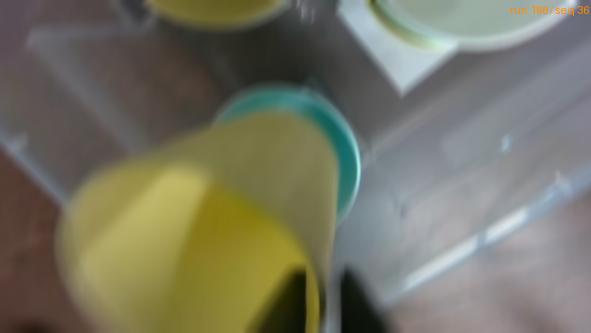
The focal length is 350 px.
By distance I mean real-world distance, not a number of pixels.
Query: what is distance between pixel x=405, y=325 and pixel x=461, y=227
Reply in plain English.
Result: The segment joining pixel x=405, y=325 and pixel x=461, y=227 has a length of 0.101 meters.
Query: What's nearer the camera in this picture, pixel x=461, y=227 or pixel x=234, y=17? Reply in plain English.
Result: Between pixel x=461, y=227 and pixel x=234, y=17, the one closer to the camera is pixel x=234, y=17.
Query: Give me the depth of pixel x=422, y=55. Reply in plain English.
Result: The camera sees pixel x=422, y=55 at a depth of 0.223 meters.
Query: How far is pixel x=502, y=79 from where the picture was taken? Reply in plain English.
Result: As far as I can tell, pixel x=502, y=79 is 0.222 meters from the camera.
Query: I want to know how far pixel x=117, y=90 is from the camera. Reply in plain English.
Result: As far as I can tell, pixel x=117, y=90 is 0.272 meters from the camera.
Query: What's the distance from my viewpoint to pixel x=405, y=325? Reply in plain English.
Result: Pixel x=405, y=325 appears at a camera distance of 0.295 meters.
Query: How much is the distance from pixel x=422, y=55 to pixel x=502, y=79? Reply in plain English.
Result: Between pixel x=422, y=55 and pixel x=502, y=79, the distance is 0.056 meters.
